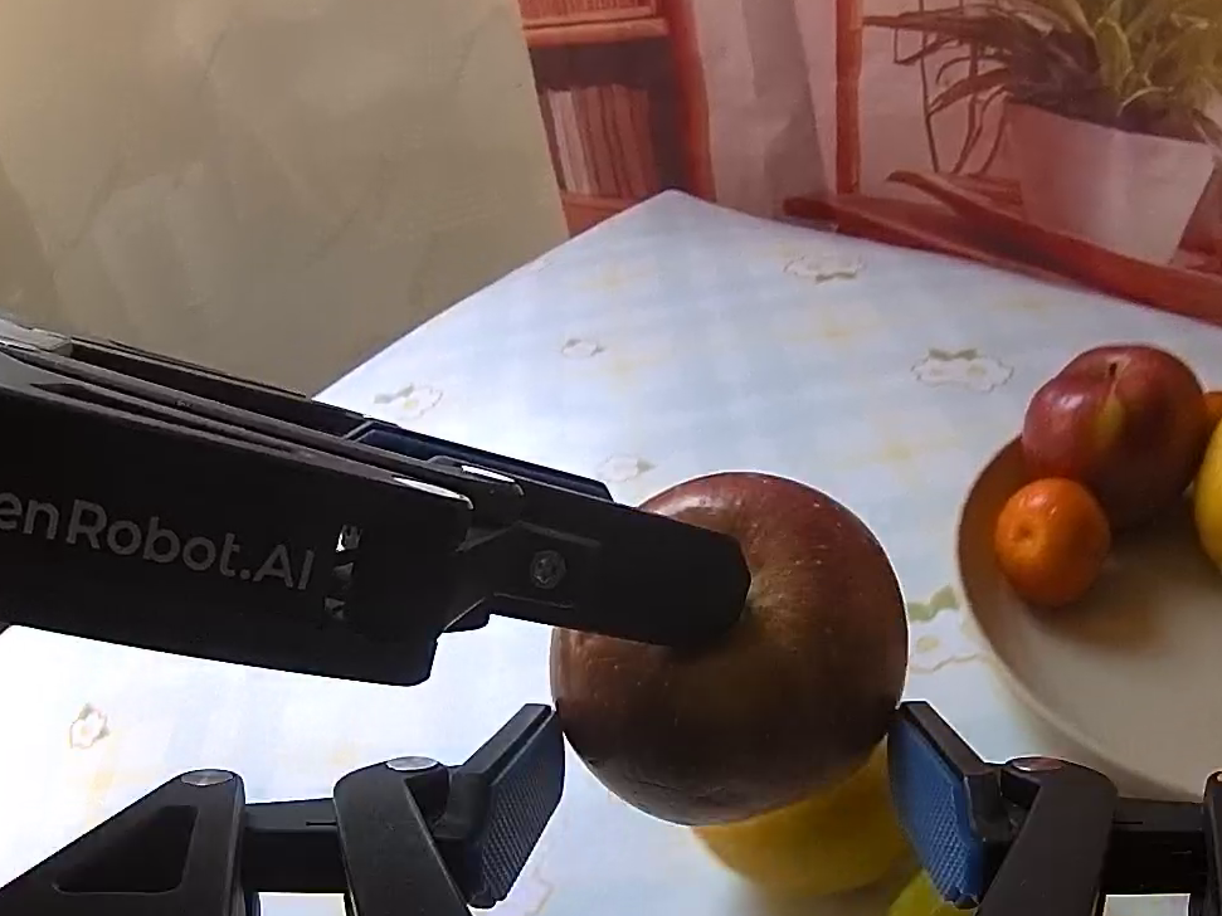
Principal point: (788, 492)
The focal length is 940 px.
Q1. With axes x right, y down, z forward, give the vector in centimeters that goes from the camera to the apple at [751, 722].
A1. (0.3, 3.1, 12.9)

